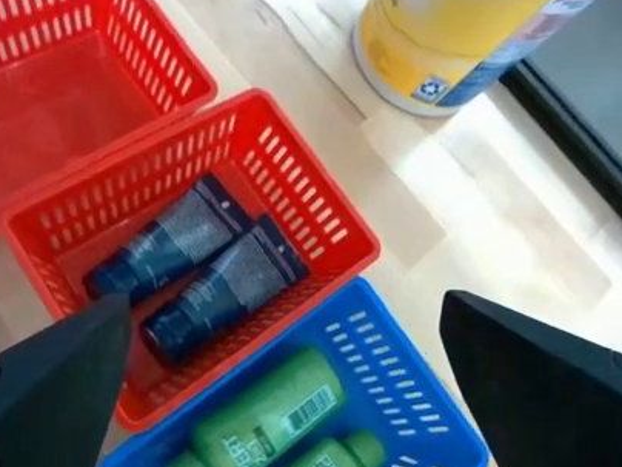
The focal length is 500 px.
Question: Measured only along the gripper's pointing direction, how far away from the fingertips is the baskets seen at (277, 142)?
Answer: Something like 18.5 centimeters.

